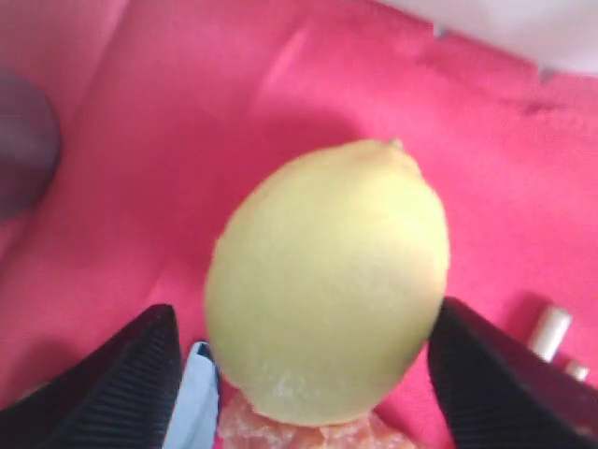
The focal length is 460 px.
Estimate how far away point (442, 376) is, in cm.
11.1
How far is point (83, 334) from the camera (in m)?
0.160
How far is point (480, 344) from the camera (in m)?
0.091
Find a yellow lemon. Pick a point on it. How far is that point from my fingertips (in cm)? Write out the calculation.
Where the fingertips would meet: pixel (303, 335), depth ≈ 12.0 cm
Yellow lemon: pixel (327, 282), depth ≈ 9.7 cm
Forward = object depth - fingertip depth = 9.7 - 12.0 = -2.3 cm
Right of the fingertips ≈ 0.5 cm
Down from the fingertips ≈ -1.8 cm
Straight-line distance = sqrt(forward^2 + right^2 + down^2) = sqrt((-2.3)^2 + 0.5^2 + (-1.8)^2) = 3.0 cm
